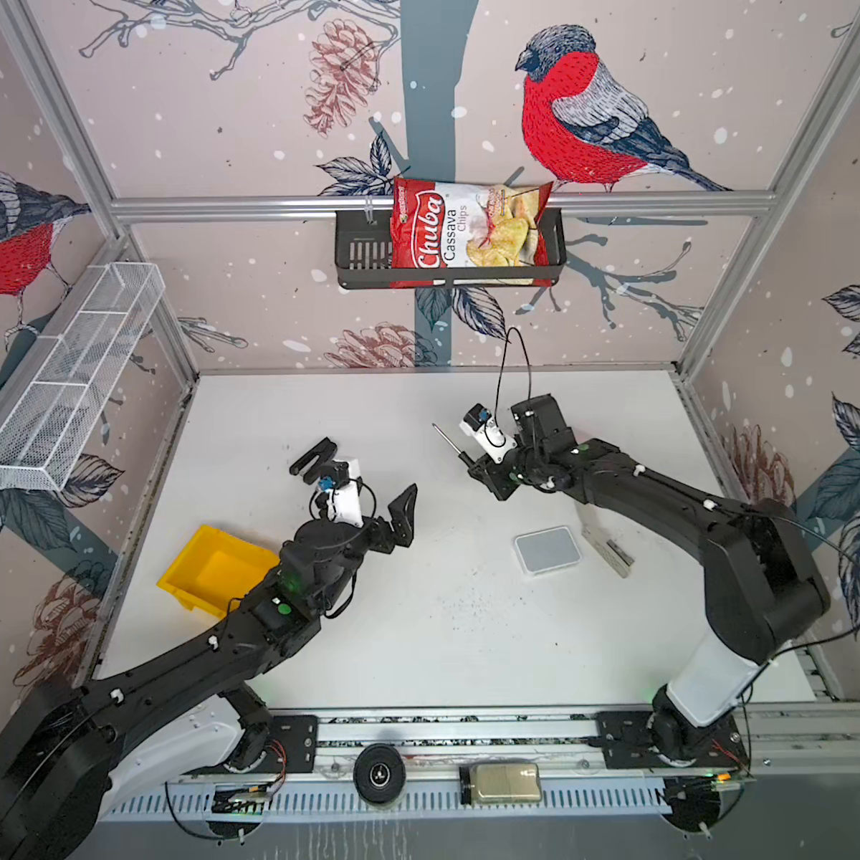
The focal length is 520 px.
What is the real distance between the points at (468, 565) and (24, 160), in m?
0.95
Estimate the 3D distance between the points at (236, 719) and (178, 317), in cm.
84.4
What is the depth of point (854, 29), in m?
0.75
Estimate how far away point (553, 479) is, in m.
0.68
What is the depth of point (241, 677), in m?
0.56
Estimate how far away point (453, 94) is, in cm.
84.1
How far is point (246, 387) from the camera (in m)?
1.23
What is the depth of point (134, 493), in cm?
106.4
